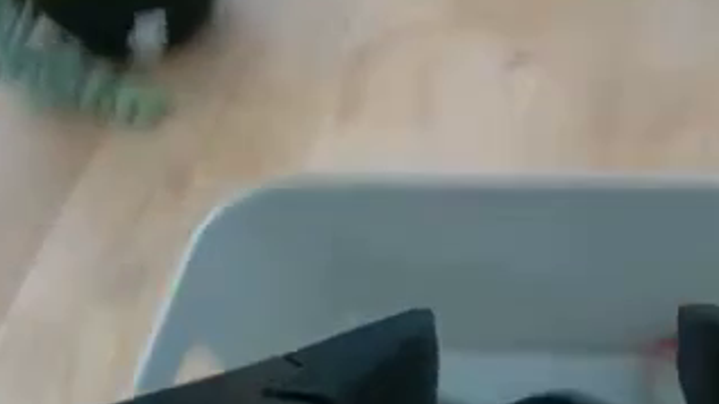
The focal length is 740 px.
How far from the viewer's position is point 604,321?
213 millimetres

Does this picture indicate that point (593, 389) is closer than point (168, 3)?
Yes

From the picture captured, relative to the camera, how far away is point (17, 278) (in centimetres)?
29.5

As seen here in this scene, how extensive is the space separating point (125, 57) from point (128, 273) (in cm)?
11.5

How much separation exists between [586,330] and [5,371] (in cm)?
19.5

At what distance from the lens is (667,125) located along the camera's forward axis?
28.8cm

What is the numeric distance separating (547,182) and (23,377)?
0.628 ft

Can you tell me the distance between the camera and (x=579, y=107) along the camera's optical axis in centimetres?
30.3

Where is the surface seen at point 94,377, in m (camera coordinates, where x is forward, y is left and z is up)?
(0.261, 0.086, -0.059)

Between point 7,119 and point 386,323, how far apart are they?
306mm

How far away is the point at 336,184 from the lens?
18.8cm

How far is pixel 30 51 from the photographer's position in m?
0.345

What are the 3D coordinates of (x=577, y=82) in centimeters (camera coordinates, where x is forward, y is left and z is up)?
(31.3, -9.6, 5.2)

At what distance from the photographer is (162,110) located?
0.343 meters

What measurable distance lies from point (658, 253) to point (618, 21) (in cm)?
18.4

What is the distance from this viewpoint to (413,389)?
8.8cm

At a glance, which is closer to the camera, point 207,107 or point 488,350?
point 488,350

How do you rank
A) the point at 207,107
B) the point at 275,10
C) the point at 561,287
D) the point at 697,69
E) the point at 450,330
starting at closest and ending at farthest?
the point at 561,287 → the point at 450,330 → the point at 697,69 → the point at 207,107 → the point at 275,10

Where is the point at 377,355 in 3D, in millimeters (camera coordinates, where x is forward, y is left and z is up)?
(82, -2, -17)

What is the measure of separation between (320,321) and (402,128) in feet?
0.386

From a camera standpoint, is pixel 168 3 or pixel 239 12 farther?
pixel 239 12

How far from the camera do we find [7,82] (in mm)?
375

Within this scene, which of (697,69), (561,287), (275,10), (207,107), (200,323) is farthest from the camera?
(275,10)
